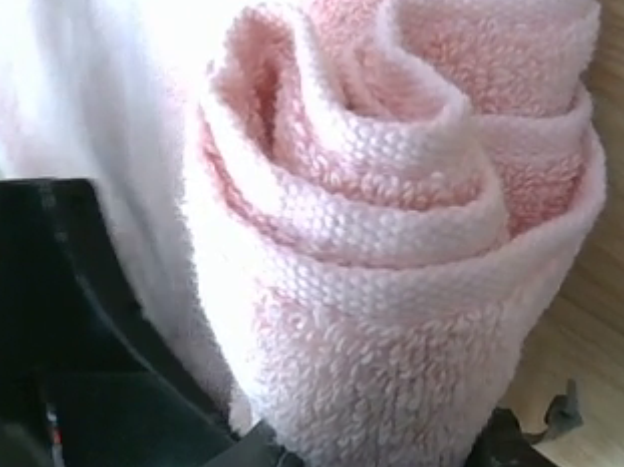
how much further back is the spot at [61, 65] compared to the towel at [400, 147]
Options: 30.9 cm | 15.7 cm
15.7 cm
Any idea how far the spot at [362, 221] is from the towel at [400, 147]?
1.0 cm
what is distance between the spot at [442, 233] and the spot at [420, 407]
2.5 cm
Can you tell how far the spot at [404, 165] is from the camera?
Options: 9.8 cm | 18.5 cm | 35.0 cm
9.8 cm
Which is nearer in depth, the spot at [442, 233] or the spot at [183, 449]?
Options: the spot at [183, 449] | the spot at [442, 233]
the spot at [442, 233]
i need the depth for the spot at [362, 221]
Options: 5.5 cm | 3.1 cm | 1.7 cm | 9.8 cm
9.8 cm
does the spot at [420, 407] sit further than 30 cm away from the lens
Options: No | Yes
No
